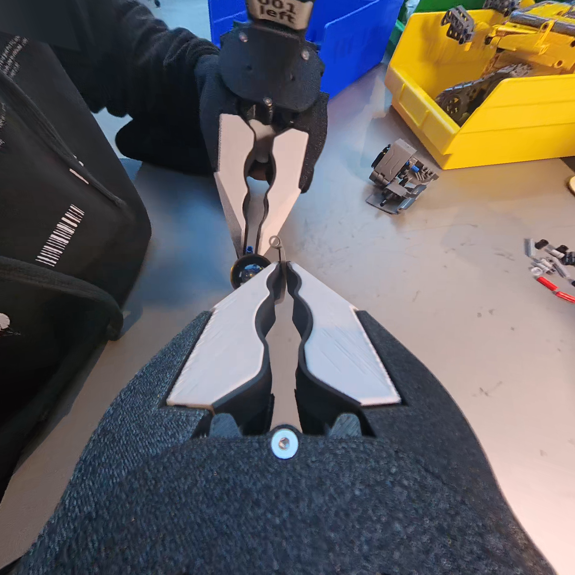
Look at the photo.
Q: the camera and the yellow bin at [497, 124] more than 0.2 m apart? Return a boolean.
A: true
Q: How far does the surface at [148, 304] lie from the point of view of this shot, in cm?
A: around 22.2 cm
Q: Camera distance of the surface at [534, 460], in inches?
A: around 6.4 in
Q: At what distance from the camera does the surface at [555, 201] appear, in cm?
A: around 29.2 cm
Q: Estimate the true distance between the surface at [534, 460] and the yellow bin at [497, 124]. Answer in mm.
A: around 326 mm
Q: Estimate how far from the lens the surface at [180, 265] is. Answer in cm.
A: around 24.4 cm
